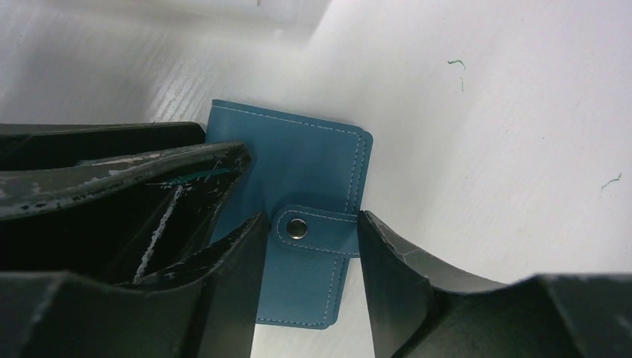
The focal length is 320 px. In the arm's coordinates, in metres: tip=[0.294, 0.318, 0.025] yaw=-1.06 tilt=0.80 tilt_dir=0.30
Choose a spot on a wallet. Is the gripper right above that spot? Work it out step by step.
Wallet: pixel (313, 164)
Spot straight below the gripper: (308, 213)
Offset right in the image: about 0.003 m
Offset up in the image: about 0.024 m
Image right, in the arm's axes = (cos(yaw), sin(yaw)) = (cos(-1.06), sin(-1.06)) = (0.489, -0.872)
Image up, in the arm's axes = (-sin(yaw), cos(yaw)) = (0.872, 0.489)
Move = offset right * image right + offset up * image up = 0.003 * (0.489, -0.872) + 0.024 * (0.872, 0.489) = (0.022, 0.009) m
Target = tip + move = (0.294, 0.318) + (0.022, 0.009) = (0.316, 0.327) m
Length of the move = sqrt(0.022^2 + 0.009^2) = 0.024 m
Lined up (within 0.02 m)? 0.024 >= 0.02, so no
